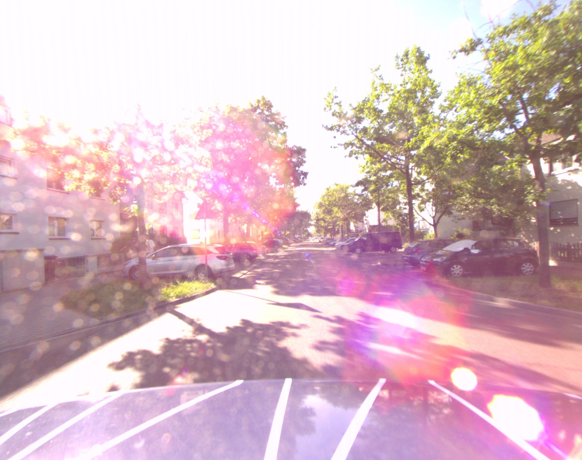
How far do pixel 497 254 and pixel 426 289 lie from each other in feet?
11.2

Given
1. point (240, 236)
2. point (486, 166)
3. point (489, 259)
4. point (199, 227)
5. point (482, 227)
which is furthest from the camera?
point (240, 236)

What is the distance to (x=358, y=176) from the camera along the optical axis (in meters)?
22.7

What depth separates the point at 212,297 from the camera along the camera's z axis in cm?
842

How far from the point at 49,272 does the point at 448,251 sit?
15.5m

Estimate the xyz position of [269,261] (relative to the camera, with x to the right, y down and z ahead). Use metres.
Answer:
(-1.65, 2.43, 20.96)

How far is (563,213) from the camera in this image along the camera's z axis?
1474cm

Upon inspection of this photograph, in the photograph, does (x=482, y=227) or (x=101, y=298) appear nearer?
(x=101, y=298)

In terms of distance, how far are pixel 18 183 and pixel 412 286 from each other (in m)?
19.1

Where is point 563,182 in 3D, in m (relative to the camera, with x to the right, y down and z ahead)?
(14.14, -2.43, 14.66)

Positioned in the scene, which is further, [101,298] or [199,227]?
[199,227]

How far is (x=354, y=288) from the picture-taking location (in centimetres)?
907

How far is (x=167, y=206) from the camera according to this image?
30.0 metres

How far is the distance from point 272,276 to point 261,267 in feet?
15.5

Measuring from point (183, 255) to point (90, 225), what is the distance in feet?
39.0

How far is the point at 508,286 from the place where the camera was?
8.55 meters

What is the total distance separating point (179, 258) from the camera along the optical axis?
36.7 feet

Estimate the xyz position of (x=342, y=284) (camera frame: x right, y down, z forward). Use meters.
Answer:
(1.80, 1.93, 9.73)

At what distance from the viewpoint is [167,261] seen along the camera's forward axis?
11100 millimetres

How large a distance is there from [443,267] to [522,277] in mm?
2416

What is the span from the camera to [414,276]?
11924 millimetres

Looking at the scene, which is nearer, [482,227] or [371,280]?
[371,280]

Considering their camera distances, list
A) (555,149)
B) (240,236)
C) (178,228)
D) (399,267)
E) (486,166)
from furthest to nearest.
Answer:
(240,236) > (178,228) > (486,166) > (399,267) > (555,149)
